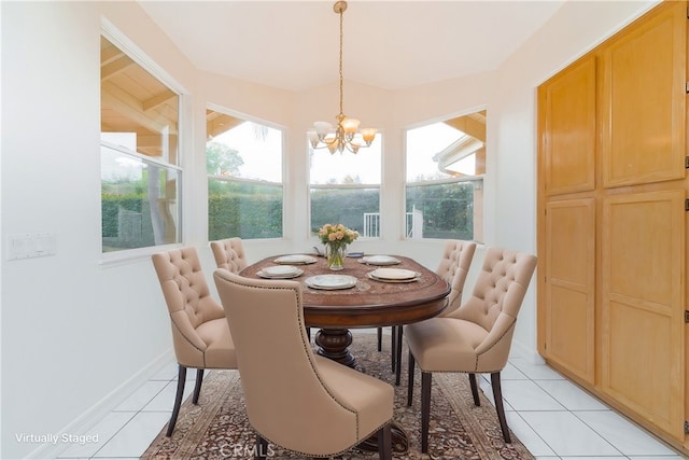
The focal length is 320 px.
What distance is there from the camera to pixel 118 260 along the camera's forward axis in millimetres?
2115

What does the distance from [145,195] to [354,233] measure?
1717mm

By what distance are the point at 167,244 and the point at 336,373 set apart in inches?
86.4

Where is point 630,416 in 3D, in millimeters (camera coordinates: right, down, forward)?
(1703, 1110, 1908)

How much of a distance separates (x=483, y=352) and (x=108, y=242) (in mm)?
2400

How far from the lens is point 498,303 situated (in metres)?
1.87

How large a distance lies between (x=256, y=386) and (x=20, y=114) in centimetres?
162

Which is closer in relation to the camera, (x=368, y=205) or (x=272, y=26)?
(x=272, y=26)

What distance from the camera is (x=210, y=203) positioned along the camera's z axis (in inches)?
132

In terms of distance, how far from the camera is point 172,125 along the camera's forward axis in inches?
118

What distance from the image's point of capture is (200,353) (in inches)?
66.2

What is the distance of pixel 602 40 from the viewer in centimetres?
203

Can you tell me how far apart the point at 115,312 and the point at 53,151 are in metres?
1.05

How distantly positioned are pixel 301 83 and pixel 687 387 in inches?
156

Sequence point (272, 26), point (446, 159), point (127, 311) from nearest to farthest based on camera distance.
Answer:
point (127, 311) < point (272, 26) < point (446, 159)

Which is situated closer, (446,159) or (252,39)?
(252,39)

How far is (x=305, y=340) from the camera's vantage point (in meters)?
1.06

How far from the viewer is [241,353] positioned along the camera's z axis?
3.85ft

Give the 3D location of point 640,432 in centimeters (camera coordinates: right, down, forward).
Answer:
(165, 113, 179)

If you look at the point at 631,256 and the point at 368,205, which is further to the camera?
the point at 368,205

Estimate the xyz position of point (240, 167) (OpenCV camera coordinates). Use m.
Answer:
(-1.17, -0.70, 3.61)

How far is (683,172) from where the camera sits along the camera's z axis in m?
1.60

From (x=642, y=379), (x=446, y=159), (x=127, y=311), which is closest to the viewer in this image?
(x=642, y=379)
